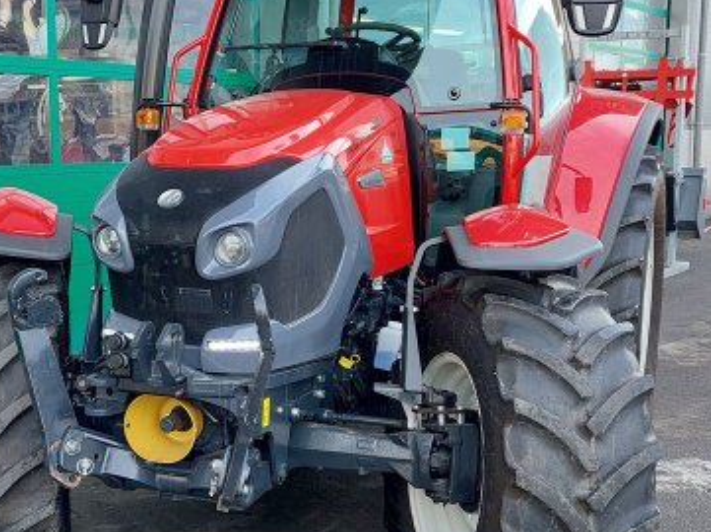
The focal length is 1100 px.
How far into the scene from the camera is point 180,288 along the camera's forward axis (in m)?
2.92

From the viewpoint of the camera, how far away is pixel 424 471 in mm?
2855

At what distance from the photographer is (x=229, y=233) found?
2.85 meters

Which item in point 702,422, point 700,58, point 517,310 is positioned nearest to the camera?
point 517,310

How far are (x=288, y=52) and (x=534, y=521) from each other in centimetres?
188

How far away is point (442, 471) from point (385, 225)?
81 cm

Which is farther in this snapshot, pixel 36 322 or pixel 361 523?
pixel 361 523

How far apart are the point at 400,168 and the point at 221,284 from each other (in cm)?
78

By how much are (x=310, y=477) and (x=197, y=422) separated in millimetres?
1545

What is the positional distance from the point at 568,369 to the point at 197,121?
1406 millimetres

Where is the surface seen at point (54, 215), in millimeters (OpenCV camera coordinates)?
(-931, -155, 3328)

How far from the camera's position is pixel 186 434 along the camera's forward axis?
2955mm

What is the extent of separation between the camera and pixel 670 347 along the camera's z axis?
726cm

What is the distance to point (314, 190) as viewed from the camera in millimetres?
2984

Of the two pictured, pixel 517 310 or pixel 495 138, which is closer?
pixel 517 310

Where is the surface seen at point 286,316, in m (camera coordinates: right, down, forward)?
(-0.19, 0.14, 2.94)

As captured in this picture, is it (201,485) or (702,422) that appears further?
(702,422)

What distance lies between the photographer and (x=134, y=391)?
2.93 m

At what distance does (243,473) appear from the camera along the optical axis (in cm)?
283

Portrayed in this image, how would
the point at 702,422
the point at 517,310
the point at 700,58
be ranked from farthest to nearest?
the point at 700,58 → the point at 702,422 → the point at 517,310

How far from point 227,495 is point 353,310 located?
0.70 m

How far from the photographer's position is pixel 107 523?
12.7ft

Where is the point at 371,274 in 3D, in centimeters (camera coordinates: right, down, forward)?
(4, 3, 326)
